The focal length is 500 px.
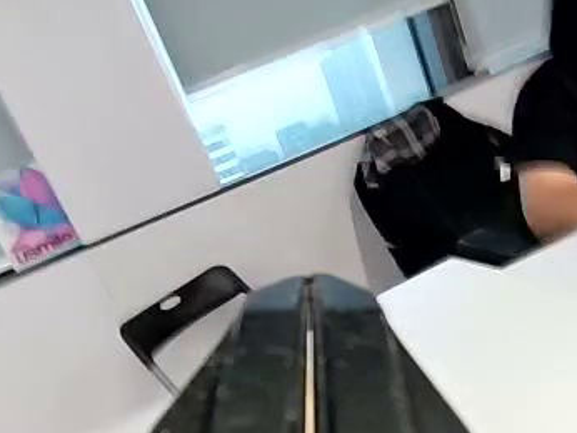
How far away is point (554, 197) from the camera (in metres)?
0.825

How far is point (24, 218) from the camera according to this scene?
4.736 feet

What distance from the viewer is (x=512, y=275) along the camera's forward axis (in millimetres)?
699

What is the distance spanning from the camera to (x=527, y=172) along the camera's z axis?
2.872 feet

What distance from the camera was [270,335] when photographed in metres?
0.071

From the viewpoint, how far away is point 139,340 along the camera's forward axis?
118.8 cm

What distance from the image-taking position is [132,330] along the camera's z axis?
1192 mm
